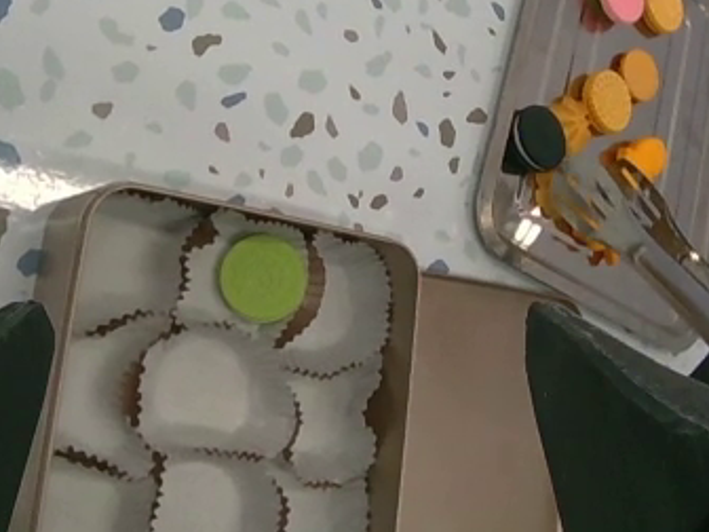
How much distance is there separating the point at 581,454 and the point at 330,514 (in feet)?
1.13

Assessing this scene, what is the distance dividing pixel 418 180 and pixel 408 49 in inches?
3.31

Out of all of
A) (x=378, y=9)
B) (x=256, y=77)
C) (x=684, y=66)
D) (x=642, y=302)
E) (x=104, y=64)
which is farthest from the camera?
(x=684, y=66)

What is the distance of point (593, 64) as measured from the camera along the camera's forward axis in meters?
0.62

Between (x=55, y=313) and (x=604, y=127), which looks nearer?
(x=55, y=313)

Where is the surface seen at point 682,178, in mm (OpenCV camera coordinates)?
(271, -73, 682)

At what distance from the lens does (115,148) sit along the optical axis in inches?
15.86

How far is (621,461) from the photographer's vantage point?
0.11m

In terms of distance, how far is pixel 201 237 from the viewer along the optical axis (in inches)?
15.68

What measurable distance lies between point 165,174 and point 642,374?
1.128ft

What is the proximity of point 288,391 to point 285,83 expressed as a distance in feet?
0.56

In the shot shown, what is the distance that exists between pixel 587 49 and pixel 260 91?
29.1 cm

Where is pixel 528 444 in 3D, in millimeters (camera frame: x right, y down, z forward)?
(115, 117, 566)

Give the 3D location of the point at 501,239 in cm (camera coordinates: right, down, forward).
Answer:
(9.7, -1.9, 55.1)

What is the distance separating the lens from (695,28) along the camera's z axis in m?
0.70

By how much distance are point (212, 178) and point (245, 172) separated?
0.83 inches

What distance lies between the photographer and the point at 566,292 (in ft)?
1.93

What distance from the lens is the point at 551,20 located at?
594 mm

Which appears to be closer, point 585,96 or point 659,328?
point 585,96

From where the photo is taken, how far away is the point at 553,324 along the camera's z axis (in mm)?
133

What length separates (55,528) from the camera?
0.38 m

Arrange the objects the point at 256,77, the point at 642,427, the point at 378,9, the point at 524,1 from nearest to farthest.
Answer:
the point at 642,427, the point at 256,77, the point at 378,9, the point at 524,1

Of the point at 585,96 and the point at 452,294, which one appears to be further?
the point at 585,96
